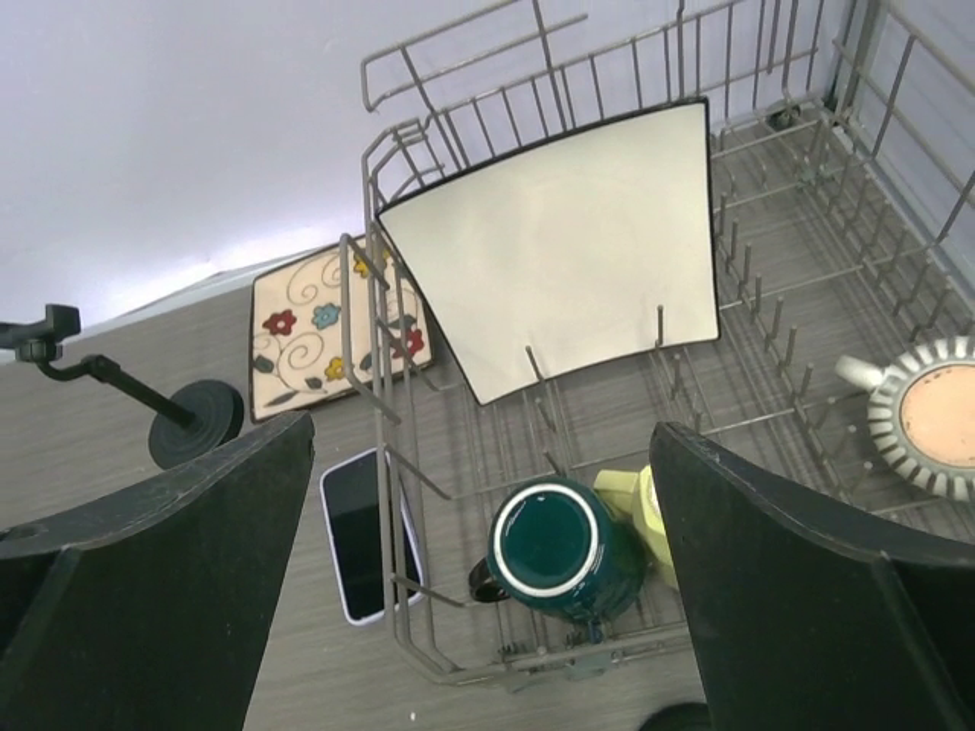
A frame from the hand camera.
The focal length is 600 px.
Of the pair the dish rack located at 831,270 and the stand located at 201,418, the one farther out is the stand.
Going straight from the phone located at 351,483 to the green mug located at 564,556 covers 0.269 meters.
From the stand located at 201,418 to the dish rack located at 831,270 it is 0.650 meters.
